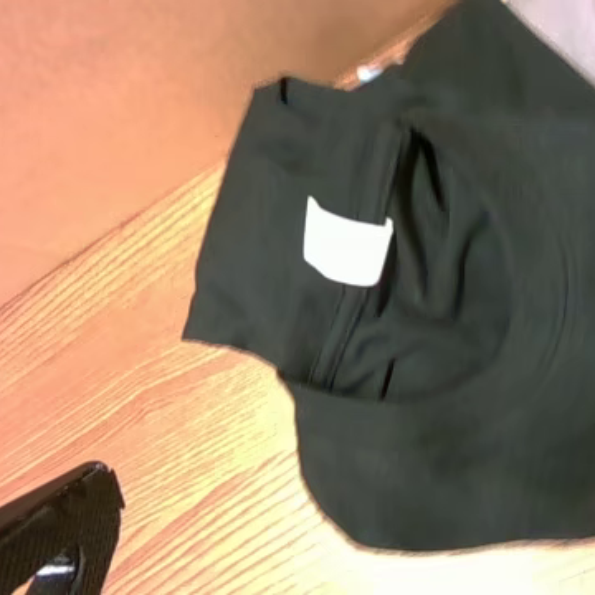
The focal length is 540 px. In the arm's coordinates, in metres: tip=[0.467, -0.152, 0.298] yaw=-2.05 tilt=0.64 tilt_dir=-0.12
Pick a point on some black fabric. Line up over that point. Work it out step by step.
Black fabric: pixel (470, 371)
Going straight down, the gripper lands at: (458, 426)
Offset right in the image ≈ 0.006 m
Offset up in the image ≈ 0.026 m
Image right, in the arm's axes = (cos(yaw), sin(yaw)) = (cos(-2.05), sin(-2.05)) = (-0.461, -0.887)
Image up, in the arm's axes = (-sin(yaw), cos(yaw)) = (0.887, -0.461)
Move = offset right · image right + offset up · image up = 0.006 · (-0.461, -0.887) + 0.026 · (0.887, -0.461) = (0.020, -0.017) m
Target = tip + move = (0.467, -0.152) + (0.020, -0.017) = (0.487, -0.169) m
Distance to move = √(0.020² + (-0.017)²) = 0.026 m
Lined up already (within 0.02 m)? 0.026 ≥ 0.02, so no
